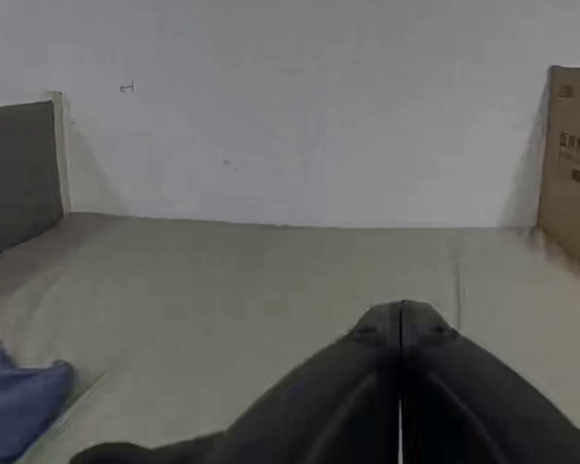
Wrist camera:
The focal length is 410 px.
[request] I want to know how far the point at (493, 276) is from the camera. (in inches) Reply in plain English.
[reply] The point at (493, 276) lies at roughly 33.3 inches from the camera.
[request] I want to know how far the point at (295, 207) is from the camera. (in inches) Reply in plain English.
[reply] The point at (295, 207) lies at roughly 47.6 inches from the camera.
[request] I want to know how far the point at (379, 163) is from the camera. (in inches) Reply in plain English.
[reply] The point at (379, 163) lies at roughly 44.5 inches from the camera.
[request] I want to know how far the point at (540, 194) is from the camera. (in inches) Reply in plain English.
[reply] The point at (540, 194) lies at roughly 42.6 inches from the camera.
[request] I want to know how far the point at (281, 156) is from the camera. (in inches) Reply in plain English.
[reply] The point at (281, 156) lies at roughly 45.8 inches from the camera.
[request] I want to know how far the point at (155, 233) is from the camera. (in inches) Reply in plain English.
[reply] The point at (155, 233) lies at roughly 45.1 inches from the camera.
